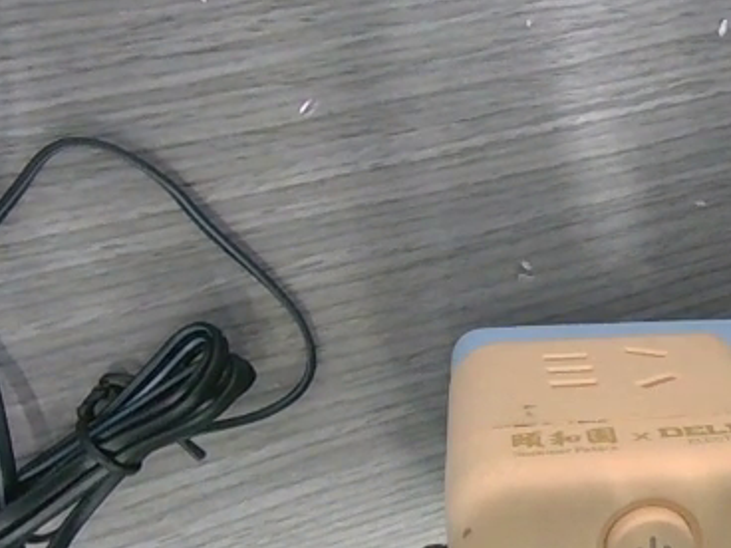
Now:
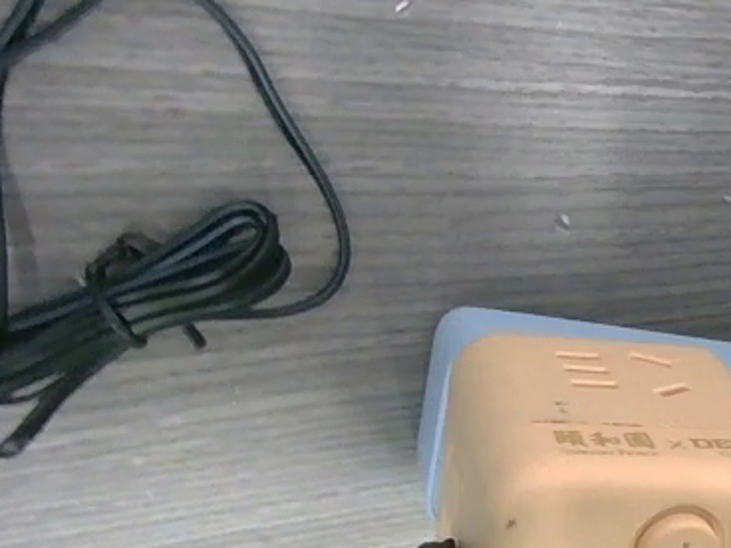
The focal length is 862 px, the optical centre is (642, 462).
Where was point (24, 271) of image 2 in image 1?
[34, 423]
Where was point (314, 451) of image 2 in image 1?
[333, 533]
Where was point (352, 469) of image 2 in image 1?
[374, 544]
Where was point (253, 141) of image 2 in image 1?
[201, 265]
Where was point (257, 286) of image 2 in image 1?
[215, 400]
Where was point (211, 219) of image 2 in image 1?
[169, 346]
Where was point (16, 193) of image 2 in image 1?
[11, 359]
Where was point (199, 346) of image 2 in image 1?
[199, 458]
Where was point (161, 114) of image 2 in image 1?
[113, 261]
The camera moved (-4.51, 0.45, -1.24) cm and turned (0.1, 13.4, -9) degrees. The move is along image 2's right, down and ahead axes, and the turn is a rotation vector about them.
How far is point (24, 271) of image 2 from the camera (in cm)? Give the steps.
In image 1: (34, 423)
Lens distortion: too large to triangulate
Depth by eye ≈ 14.9 cm
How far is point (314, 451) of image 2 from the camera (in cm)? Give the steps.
In image 1: (333, 533)
Lens distortion: small
Without the rotation = (333, 533) rotated by (-0.1, -13.4, 9) degrees = (72, 471)
Parallax in x = 72 − 314 = -242 px
Pixels from centre = 72 − 642 = -570 px
Depth = (focal length × move right − pixels from centre × move ahead) ÷ parallax = (862 × (-4.51) − (-570) × (-1.24)) ÷ (-242) = (-3887.62 − 706.8) ÷ (-242) = -4594.42 ÷ (-242) = 19.0 cm
